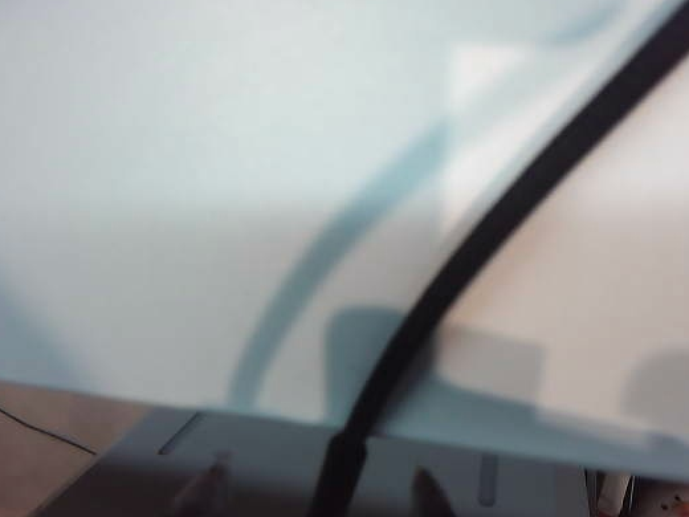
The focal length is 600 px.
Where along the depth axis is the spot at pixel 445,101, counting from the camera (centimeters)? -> 6.3 centimeters
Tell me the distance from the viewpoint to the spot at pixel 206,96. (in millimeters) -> 72 millimeters
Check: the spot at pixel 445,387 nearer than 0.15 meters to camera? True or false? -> true
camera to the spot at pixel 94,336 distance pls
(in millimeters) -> 97 millimeters
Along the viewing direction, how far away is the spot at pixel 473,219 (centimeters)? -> 6.7 centimeters
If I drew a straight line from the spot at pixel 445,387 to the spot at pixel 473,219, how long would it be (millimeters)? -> 24 millimeters
